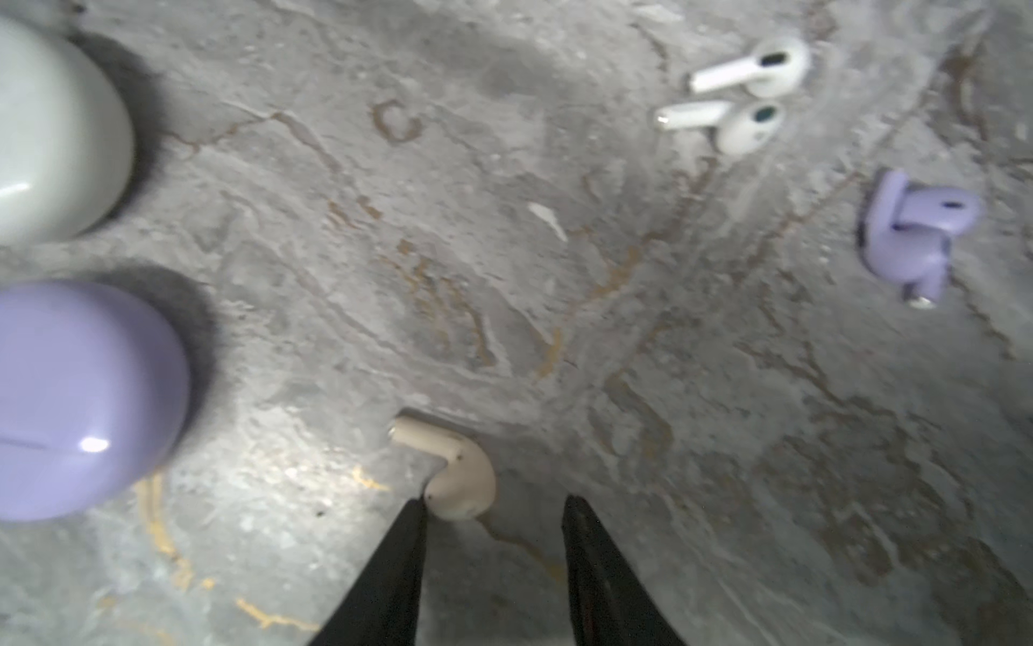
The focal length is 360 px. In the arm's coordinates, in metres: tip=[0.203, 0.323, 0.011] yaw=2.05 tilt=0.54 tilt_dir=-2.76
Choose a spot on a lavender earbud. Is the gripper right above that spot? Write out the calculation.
Lavender earbud: at (917, 234)
Going straight down, the gripper lands at: (492, 510)
Offset right in the picture: about 0.119 m
Offset up in the picture: about 0.070 m
Picture right, in the arm's axes = (cos(yaw), sin(yaw)) = (cos(2.05), sin(2.05)) = (-0.461, 0.887)
Picture up, in the arm's axes = (-sin(yaw), cos(yaw)) = (-0.887, -0.461)
Move = offset right * picture right + offset up * picture up = 0.119 * (-0.461, 0.887) + 0.070 * (-0.887, -0.461) = (-0.117, 0.073) m
Goal = tip + move = (0.203, 0.323) + (-0.117, 0.073) = (0.086, 0.396) m
Distance to move = sqrt((-0.117)^2 + 0.073^2) = 0.138 m
Lined up (within 0.02 m)? 0.138 >= 0.02, so no
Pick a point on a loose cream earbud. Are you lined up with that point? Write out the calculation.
Loose cream earbud: at (452, 480)
Going straight down, the gripper lands at: (492, 510)
Offset right in the picture: about -0.011 m
Offset up in the picture: about 0.008 m
Picture right, in the arm's axes = (cos(yaw), sin(yaw)) = (cos(2.05), sin(2.05)) = (-0.461, 0.887)
Picture up, in the arm's axes = (-sin(yaw), cos(yaw)) = (-0.887, -0.461)
Move = offset right * picture right + offset up * picture up = -0.011 * (-0.461, 0.887) + 0.008 * (-0.887, -0.461) = (-0.002, -0.013) m
Goal = tip + move = (0.203, 0.323) + (-0.002, -0.013) = (0.201, 0.310) m
Distance to move = sqrt((-0.002)^2 + (-0.013)^2) = 0.013 m
Lined up (within 0.02 m)? 0.013 < 0.02, so yes
